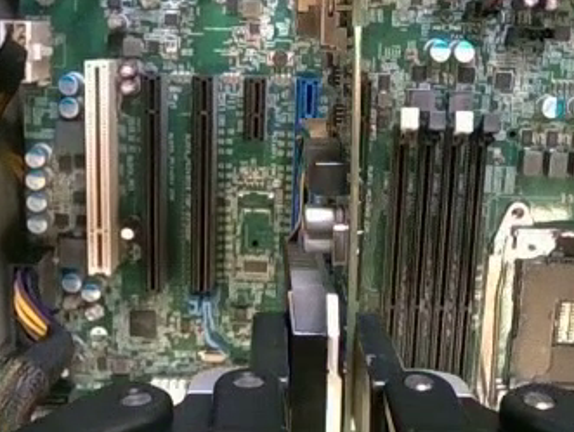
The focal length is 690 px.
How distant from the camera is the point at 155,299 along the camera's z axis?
0.29 meters

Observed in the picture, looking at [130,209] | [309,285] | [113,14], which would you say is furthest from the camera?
[130,209]

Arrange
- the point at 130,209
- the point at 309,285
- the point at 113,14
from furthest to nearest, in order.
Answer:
1. the point at 130,209
2. the point at 113,14
3. the point at 309,285

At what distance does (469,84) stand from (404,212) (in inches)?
2.26

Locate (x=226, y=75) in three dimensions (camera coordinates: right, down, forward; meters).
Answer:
(-0.024, -0.056, 0.269)

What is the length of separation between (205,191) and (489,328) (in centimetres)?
13.2

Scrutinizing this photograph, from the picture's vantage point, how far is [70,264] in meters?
0.28

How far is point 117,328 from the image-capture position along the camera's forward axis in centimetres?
29.5

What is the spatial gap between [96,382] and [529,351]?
18.6cm

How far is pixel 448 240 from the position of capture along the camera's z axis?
0.28 m

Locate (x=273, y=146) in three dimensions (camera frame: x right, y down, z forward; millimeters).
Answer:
(-6, -28, 276)

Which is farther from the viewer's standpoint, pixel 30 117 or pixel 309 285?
pixel 30 117

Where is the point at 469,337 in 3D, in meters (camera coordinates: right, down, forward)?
(0.076, 0.050, 0.294)

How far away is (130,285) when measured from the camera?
0.951 ft

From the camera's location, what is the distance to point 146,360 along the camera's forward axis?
298 millimetres

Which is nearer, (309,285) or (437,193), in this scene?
(309,285)

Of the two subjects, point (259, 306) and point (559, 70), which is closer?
point (559, 70)

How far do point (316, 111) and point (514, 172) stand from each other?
3.32 inches

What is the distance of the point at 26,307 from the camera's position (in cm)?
25.6

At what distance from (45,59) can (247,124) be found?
0.273 ft

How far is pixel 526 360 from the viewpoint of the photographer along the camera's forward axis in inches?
11.70

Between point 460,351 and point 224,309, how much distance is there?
0.330ft

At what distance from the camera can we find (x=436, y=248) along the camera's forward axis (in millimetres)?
285
